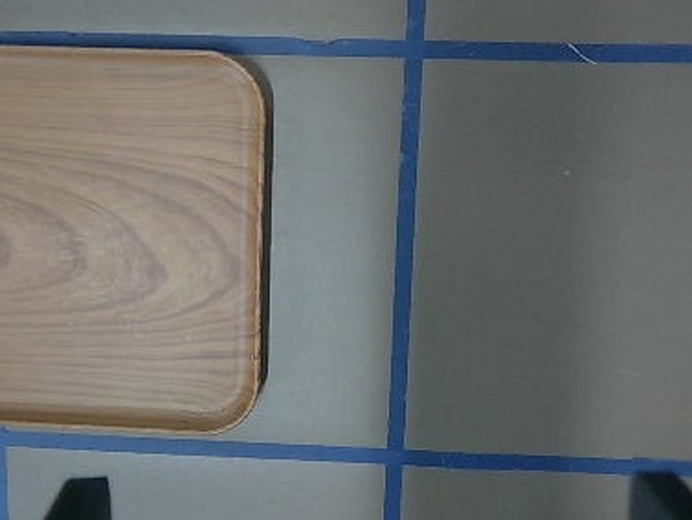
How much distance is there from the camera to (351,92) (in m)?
0.47

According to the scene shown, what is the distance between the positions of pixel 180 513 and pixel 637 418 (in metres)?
0.28

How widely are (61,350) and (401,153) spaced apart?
23.1cm

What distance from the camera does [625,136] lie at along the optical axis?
1.548 ft

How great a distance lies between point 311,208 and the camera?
482 mm

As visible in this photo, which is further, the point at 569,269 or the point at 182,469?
the point at 182,469

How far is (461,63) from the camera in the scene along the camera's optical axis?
462 mm

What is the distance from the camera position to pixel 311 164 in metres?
0.48

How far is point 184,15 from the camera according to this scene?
1.496 feet

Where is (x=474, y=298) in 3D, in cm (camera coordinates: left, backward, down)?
(-7.3, -49.5, 2.2)

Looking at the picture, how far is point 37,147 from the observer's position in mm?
474

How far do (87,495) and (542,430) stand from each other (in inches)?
16.15

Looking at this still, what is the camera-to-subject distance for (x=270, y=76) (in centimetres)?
46.4

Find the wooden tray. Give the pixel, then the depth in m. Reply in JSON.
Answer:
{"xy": [2, 232], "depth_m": 0.486}

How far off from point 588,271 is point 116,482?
1.009 feet

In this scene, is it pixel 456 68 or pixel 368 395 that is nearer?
pixel 456 68

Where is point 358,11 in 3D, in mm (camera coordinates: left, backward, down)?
(-7, -455, -135)

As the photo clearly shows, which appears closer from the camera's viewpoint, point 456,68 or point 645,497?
point 645,497
